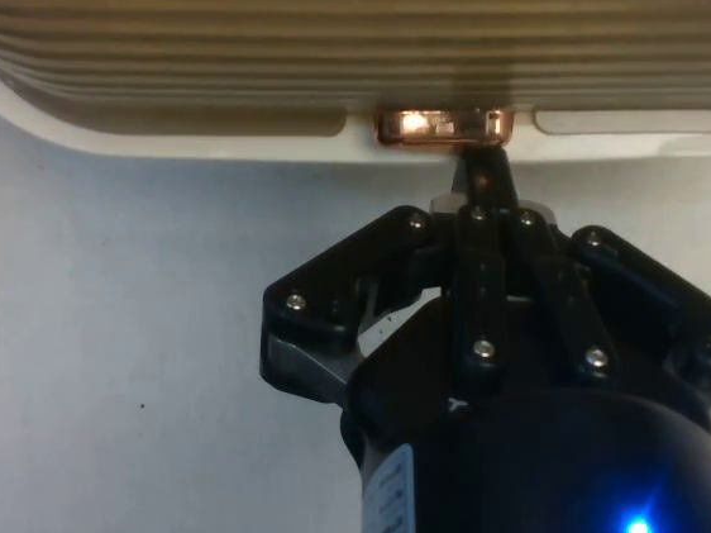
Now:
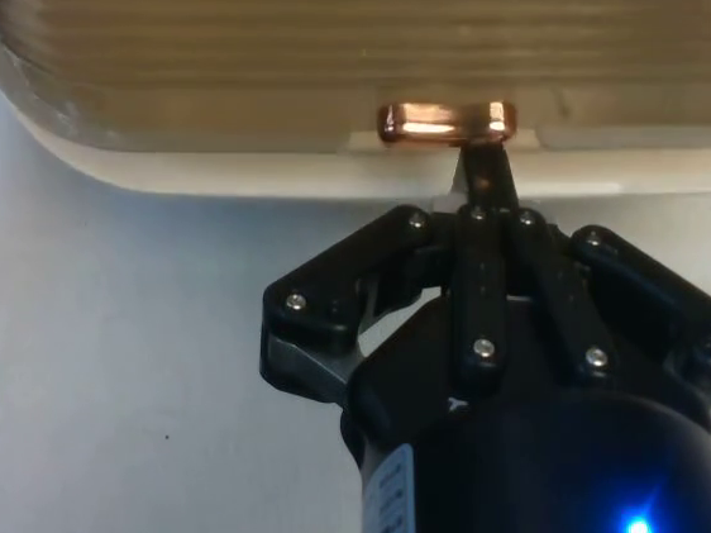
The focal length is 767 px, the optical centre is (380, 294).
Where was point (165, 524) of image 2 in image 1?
[142, 497]
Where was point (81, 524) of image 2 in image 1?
[52, 497]
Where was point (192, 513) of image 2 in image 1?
[172, 485]
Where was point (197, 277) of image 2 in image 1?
[170, 229]
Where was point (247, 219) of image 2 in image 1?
[224, 163]
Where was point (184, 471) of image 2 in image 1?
[161, 440]
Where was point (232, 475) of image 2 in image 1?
[214, 444]
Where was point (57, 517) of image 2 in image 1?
[26, 489]
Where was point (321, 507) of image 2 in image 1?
[312, 477]
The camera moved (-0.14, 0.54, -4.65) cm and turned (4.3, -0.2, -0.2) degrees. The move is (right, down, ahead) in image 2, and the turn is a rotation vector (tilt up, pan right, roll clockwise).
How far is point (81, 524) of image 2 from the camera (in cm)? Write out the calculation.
Match in image 1: (52, 497)
Lens distortion: small
With the camera's turn undone = (52, 497) rotated by (-4.3, 0.2, 0.2) degrees = (47, 558)
Disparity in x = 47 - 81 = -34 px
Pixels from centre = 47 - 380 = -333 px
Depth = (focal length * move right - pixels from centre * move ahead) / disparity = (767 * (-0.14) - (-333) * (-4.65)) / (-34) = (-107.38 - 1548.45) / (-34) = -1655.83 / (-34) = 48.7 cm
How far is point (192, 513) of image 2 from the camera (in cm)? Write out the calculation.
Match in image 1: (172, 485)
Lens distortion: small
With the camera's turn undone = (172, 485) rotated by (-4.3, 0.2, 0.2) degrees = (170, 546)
Disparity in y = 546 - 513 = 33 px
Pixels from centre = 546 - 294 = 252 px
Depth = (focal length * move down - pixels from centre * move ahead) / disparity = (767 * 0.54 - 252 * (-4.65)) / 33 = (414.18 - (-1171.8)) / 33 = 1585.98 / 33 = 48.1 cm
